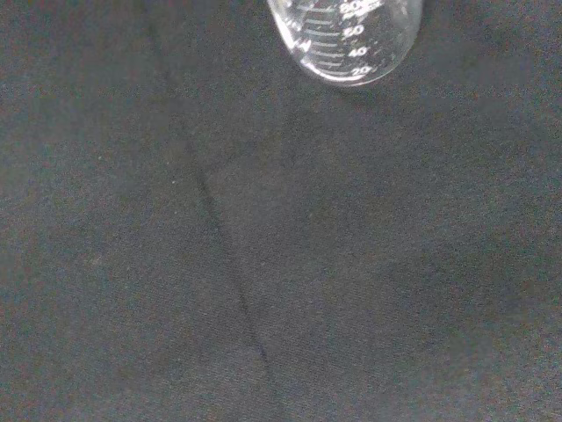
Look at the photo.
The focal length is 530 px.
Query: i need the depth for the surface at (285, 100)
I need it in millimetres.
Result: About 212 mm
Query: Say the depth of the surface at (290, 131). I need it in millimetres.
Result: About 209 mm
Query: From the camera, how far is the surface at (352, 212), in millimetres?
Result: About 196 mm
Query: I need to know: is the surface at (171, 376) over 380 mm from the camera? (yes/no)
Result: No
Query: Estimate how far the surface at (256, 168) lies from the surface at (379, 336) in the physical scene. I need it in millimetres.
Result: About 77 mm
